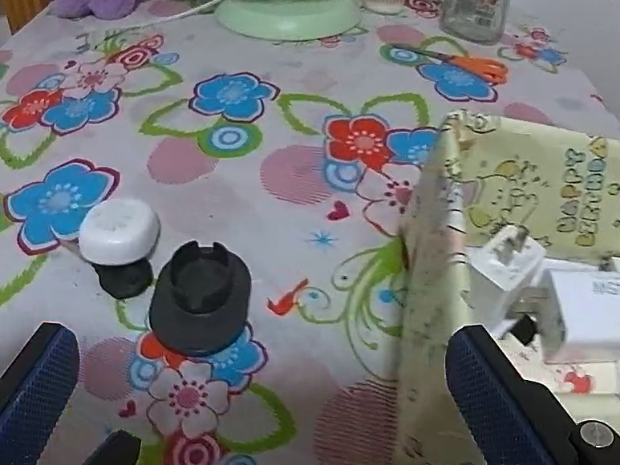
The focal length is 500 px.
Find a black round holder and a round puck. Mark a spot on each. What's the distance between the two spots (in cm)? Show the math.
Black round holder: at (201, 300), depth ≈ 25.8 cm
Round puck: at (119, 234), depth ≈ 27.4 cm
Offset across the image ≈ 6.0 cm
Depth offset = 27.4 - 25.8 = 1.6 cm
Distance = √(offset across the image² + depth offset²) = √(6.0² + 1.6²) = 6.2 cm
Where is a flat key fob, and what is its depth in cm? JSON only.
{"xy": [125, 280], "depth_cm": 27.7}
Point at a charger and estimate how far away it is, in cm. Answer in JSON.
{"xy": [594, 316], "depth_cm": 19.7}
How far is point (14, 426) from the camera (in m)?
0.077
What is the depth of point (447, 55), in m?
0.486
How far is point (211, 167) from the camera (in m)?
0.353
